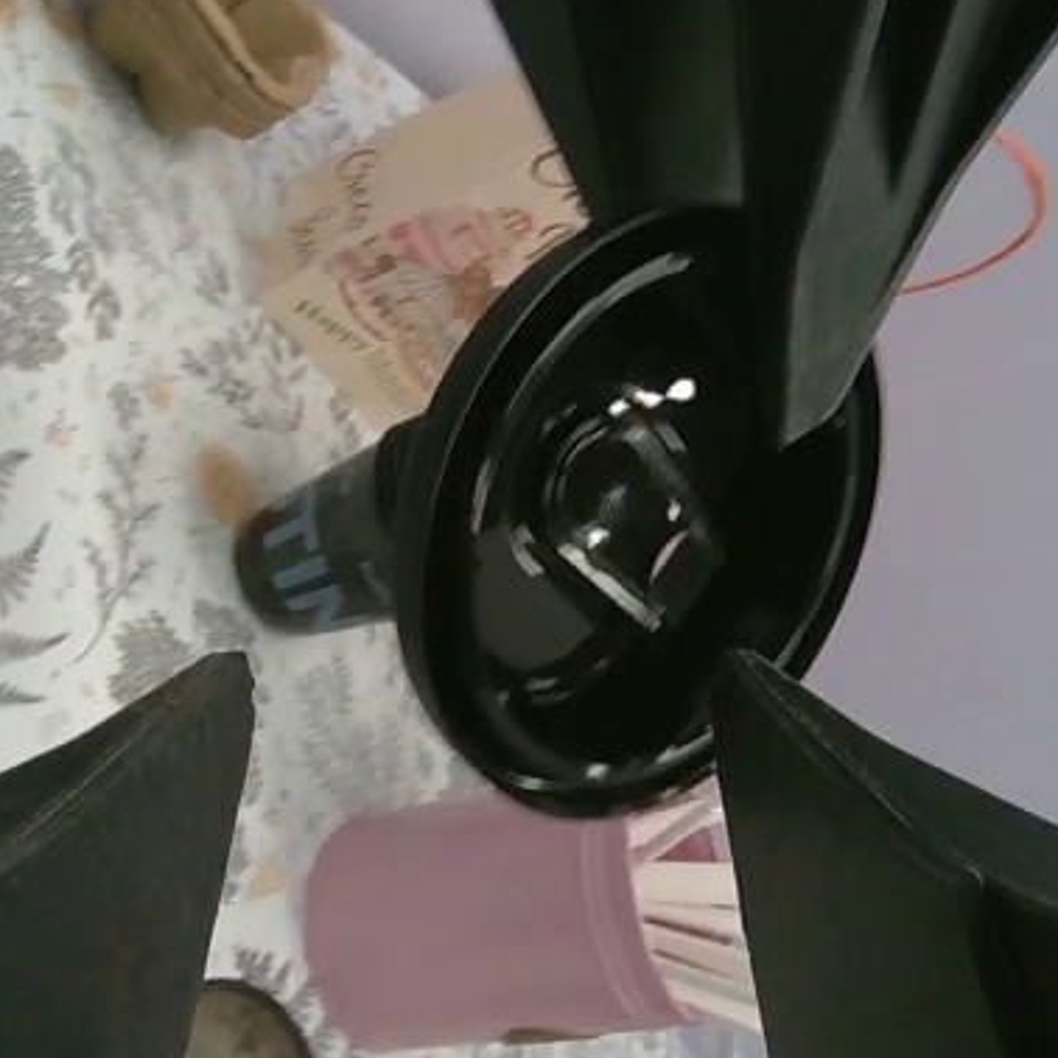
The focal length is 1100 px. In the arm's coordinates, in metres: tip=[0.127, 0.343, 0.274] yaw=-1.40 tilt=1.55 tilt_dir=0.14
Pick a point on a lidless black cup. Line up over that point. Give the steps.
Lidless black cup: pixel (314, 555)
Spot straight below the gripper: (477, 674)
Error right in the picture ≈ 0.171 m, ignoring height (the point only appears left of the landing spot because of the viewpoint)
Error up in the picture ≈ 0.205 m
Picture right, in the arm's axes = (cos(yaw), sin(yaw)) = (cos(-1.40), sin(-1.40)) = (0.170, -0.985)
Picture up, in the arm's axes = (-sin(yaw), cos(yaw)) = (0.985, 0.170)
Move = error right × picture right + error up × picture up = 0.171 × (0.170, -0.985) + 0.205 × (0.985, 0.170) = (0.231, -0.134) m
Goal = tip + move = (0.127, 0.343) + (0.231, -0.134) = (0.358, 0.209) m
Distance to move = √(0.231² + (-0.134)²) = 0.267 m
Lined up already (within 0.02 m)? 0.267 ≥ 0.02, so no
